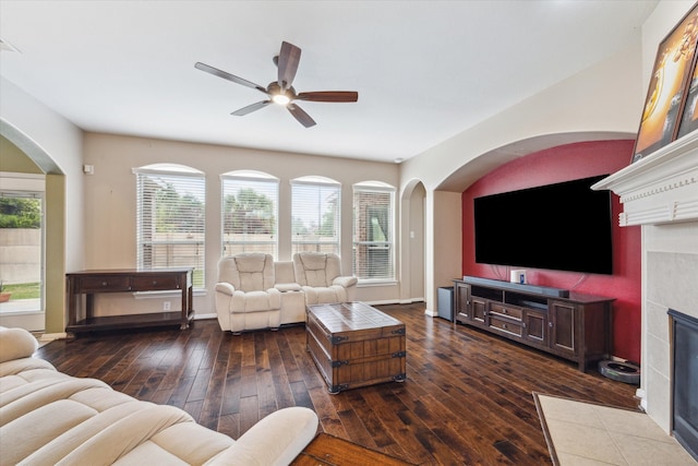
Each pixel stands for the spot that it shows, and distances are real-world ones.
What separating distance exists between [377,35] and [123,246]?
4384mm

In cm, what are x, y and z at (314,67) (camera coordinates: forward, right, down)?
(255, -30, -145)

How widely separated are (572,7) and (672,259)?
1.73m

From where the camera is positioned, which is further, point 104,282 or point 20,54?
point 104,282

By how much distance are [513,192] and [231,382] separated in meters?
3.93

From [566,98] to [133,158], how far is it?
5434 millimetres

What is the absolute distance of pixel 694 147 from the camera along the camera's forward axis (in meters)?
1.29

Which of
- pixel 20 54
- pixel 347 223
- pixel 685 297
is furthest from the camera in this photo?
pixel 347 223

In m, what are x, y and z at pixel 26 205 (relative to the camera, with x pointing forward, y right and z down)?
(3.90, -4.31, -0.36)

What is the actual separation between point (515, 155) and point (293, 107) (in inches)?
115

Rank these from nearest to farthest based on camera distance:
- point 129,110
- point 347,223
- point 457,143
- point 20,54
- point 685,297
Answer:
point 685,297 < point 20,54 < point 129,110 < point 457,143 < point 347,223

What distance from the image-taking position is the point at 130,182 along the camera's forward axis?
14.0 ft

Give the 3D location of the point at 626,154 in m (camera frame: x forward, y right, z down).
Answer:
(2.88, 2.74, -0.77)

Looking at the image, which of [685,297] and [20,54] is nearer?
[685,297]

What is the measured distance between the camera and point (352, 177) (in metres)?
5.44

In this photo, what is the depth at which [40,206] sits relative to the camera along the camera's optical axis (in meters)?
3.94

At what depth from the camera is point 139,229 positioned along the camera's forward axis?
4.31 meters

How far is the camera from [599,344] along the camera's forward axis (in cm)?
283

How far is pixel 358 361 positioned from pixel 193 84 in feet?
9.85

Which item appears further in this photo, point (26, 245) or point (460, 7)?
point (26, 245)

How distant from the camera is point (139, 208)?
4324 millimetres

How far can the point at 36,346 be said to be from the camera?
1.77m

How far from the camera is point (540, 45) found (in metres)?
2.26
